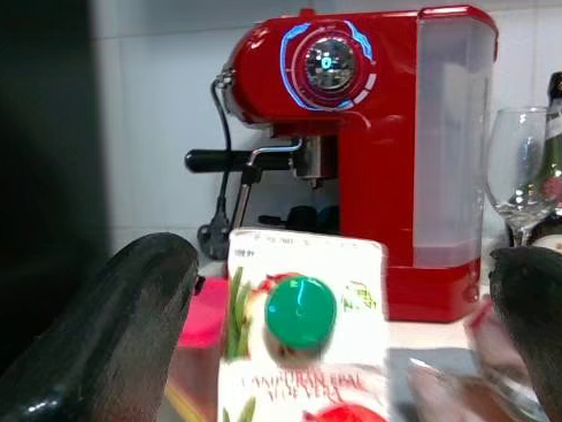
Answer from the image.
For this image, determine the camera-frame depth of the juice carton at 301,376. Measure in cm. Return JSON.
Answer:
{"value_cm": 18.3}
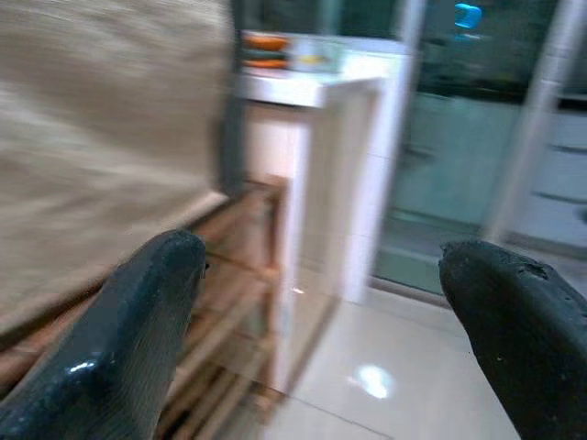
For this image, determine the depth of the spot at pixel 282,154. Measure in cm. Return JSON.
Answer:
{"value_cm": 65.1}
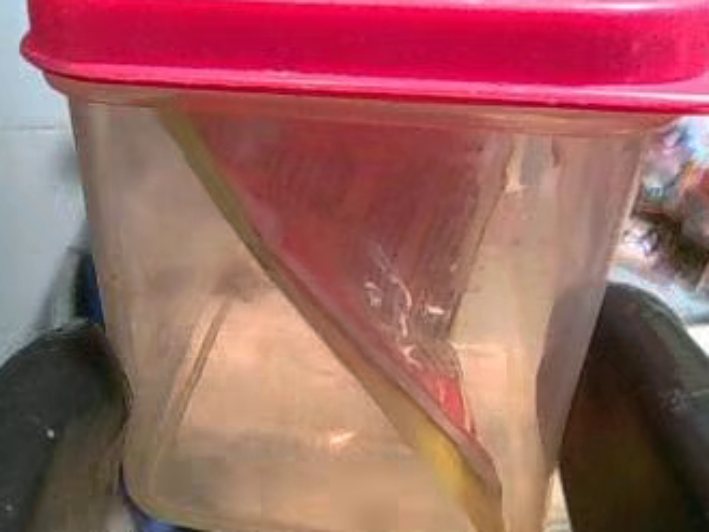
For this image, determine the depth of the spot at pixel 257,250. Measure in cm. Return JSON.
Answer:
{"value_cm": 8.6}
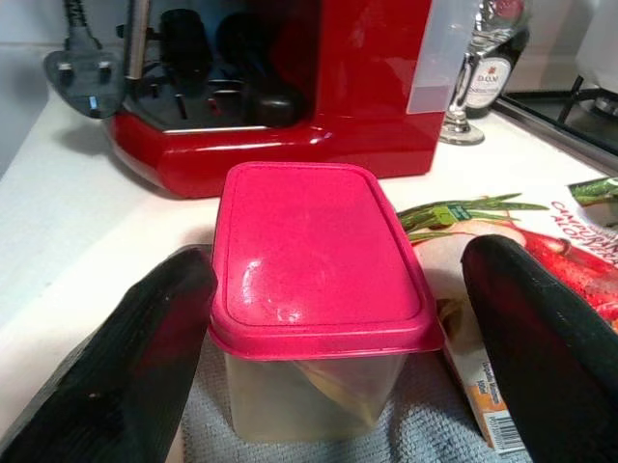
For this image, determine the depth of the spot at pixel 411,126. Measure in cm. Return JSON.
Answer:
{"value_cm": 28.6}
